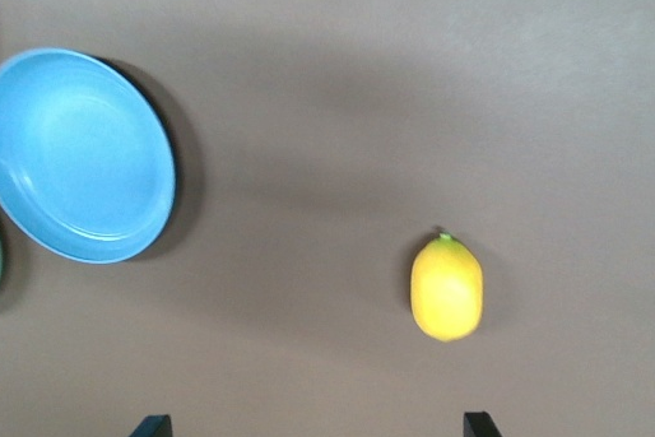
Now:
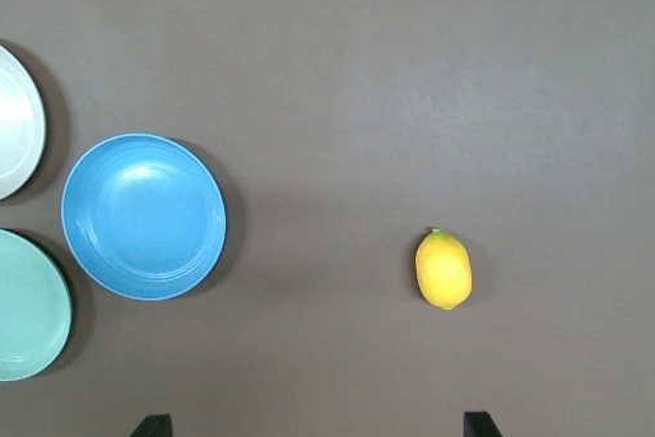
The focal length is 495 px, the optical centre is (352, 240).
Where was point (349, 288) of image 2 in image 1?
[327, 286]
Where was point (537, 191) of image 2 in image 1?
[599, 203]
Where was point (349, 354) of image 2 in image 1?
[318, 361]
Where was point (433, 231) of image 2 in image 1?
[441, 236]
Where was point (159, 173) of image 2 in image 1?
[97, 107]
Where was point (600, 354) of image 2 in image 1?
[636, 420]
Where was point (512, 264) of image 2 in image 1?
[544, 292]
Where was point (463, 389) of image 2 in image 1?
[451, 425]
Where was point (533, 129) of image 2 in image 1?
[614, 114]
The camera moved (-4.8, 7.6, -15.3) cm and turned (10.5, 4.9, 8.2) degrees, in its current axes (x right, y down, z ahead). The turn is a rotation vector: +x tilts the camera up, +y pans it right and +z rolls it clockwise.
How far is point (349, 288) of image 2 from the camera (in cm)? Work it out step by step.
Same point in image 1: (327, 286)
Lens distortion: small
Corrected for the turn = (327, 286) rotated by (-10.5, -4.9, -8.2) degrees = (296, 387)
Disparity in y = 387 - 288 = 99 px
Pixels from centre = 387 - 240 = 147 px
Depth = (focal length * move down - pixels from centre * move ahead) / disparity = (495 * 7.6 - 147 * (-15.3)) / 99 = (3762 - (-2249.1)) / 99 = 6011.1 / 99 = 60.7 cm
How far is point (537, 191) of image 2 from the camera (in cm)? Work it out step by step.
Same point in image 1: (599, 203)
Lens distortion: small
Corrected for the turn = (599, 203) rotated by (-10.5, -4.9, -8.2) degrees = (547, 263)
Disparity in y = 263 - 191 = 72 px
Pixels from centre = 263 - 240 = 23 px
Depth = (focal length * move down - pixels from centre * move ahead) / disparity = (495 * 7.6 - 23 * (-15.3)) / 72 = (3762 - (-351.9)) / 72 = 4113.9 / 72 = 57.1 cm
